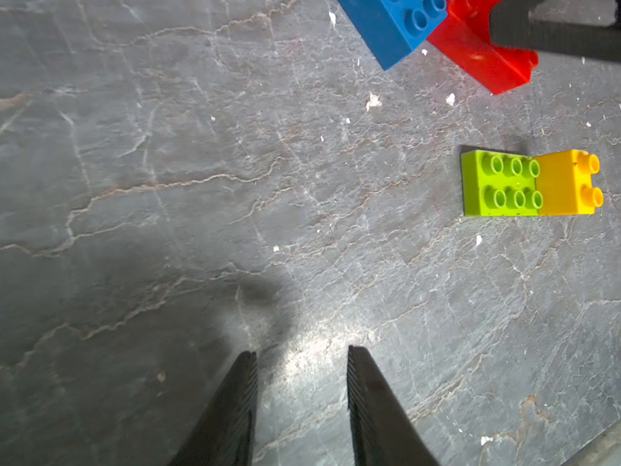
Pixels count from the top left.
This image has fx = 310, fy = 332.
Prompt: Suppose a toss meant for the yellow brick at (567, 184) hit the red brick at (470, 45) instead. Did it go wide to the right or left of the target, as seen by the camera?
Response: left

Prompt: In a horizontally flipped copy of this photo, is the red brick at (470, 45) to the left or right of the yellow brick at (567, 184)?
Response: right

